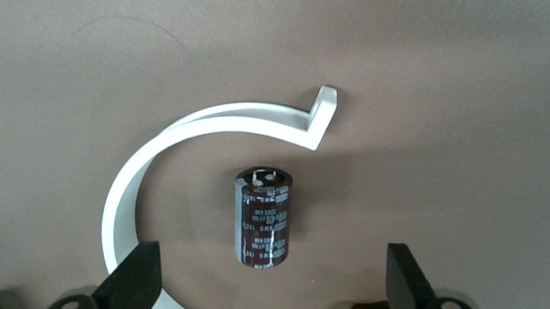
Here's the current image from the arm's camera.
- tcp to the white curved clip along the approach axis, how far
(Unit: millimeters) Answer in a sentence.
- For the fingertips to be even with the white curved clip, the arm must advance 24 millimetres.
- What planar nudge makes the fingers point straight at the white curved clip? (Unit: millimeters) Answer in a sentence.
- To aim the arm at the white curved clip, jog it 23 millimetres to the left and 60 millimetres up.
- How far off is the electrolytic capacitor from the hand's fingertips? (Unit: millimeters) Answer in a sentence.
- The Euclidean distance from the gripper fingertips to the electrolytic capacitor is 32 millimetres.
